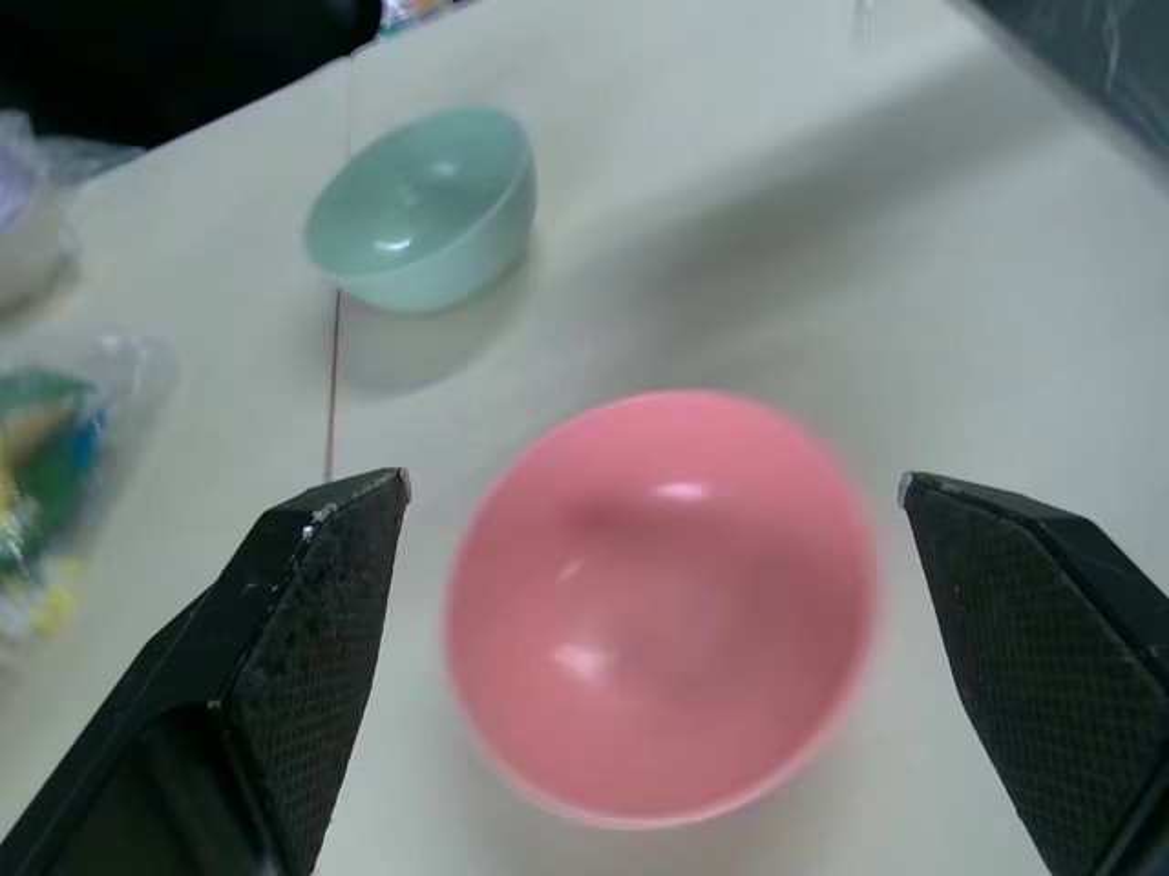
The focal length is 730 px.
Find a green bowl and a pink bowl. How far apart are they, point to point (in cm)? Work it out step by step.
Green bowl: pixel (421, 223), depth ≈ 37.7 cm
Pink bowl: pixel (663, 583), depth ≈ 23.5 cm
Difference in the image plane ≈ 19.5 cm
Depth difference = 37.7 − 23.5 = 14.2 cm
Straight-line distance = √(difference in the image plane² + depth difference²) = √(19.5² + 14.2²) = 24.1 cm
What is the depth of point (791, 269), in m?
0.298
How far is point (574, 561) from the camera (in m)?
0.242
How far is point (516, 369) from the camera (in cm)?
32.1
